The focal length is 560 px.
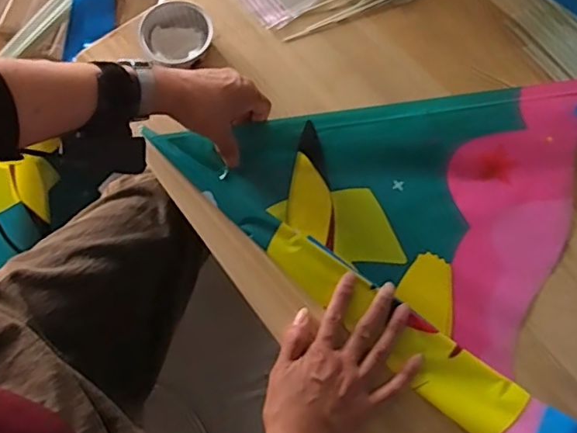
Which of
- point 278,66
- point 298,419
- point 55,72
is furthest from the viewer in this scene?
point 278,66

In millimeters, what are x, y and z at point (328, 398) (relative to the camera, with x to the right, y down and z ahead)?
(37, 167, 532)

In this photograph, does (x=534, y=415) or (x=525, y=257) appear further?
(x=525, y=257)

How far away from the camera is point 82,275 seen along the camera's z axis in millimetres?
610

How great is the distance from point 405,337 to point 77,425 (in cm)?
31.8

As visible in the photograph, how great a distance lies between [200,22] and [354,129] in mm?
229

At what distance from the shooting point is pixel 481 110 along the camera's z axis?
628 mm

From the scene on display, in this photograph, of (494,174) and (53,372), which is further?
(494,174)

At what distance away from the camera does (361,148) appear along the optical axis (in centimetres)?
61.5

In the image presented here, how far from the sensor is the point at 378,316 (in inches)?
22.51

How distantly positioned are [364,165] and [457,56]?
0.18 metres

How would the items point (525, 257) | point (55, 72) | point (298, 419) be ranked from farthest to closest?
point (525, 257) → point (298, 419) → point (55, 72)

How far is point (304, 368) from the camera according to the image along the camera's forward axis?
54.5cm

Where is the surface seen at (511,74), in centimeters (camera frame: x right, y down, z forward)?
(26.1, -16.8, 64.6)

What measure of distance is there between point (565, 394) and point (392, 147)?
29.8 cm

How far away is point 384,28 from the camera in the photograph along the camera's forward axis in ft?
2.19

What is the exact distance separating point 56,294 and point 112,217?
0.11 metres

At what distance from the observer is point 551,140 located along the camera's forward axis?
0.62 metres

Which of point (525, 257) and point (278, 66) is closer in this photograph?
point (525, 257)

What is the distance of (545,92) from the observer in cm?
63.3

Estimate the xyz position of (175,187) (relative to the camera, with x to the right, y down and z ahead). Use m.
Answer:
(-0.126, -0.033, 0.617)

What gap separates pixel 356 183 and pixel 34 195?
1.839 feet

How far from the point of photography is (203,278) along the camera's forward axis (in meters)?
1.10
